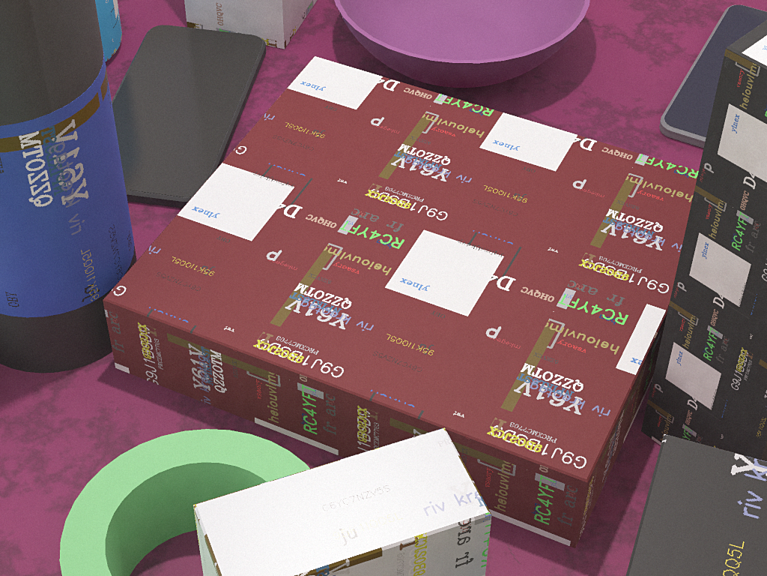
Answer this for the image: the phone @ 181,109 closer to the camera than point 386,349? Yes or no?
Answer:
No
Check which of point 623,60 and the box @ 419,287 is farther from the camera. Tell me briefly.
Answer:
My answer is point 623,60.
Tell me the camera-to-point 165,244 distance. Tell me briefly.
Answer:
27.1 inches from the camera.
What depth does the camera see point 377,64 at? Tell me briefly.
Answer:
34.5 inches from the camera.
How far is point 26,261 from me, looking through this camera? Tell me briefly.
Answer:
I'd say 25.2 inches.
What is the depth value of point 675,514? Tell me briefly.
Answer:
It's about 16.7 inches away.
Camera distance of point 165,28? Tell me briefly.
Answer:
Estimated at 34.9 inches.
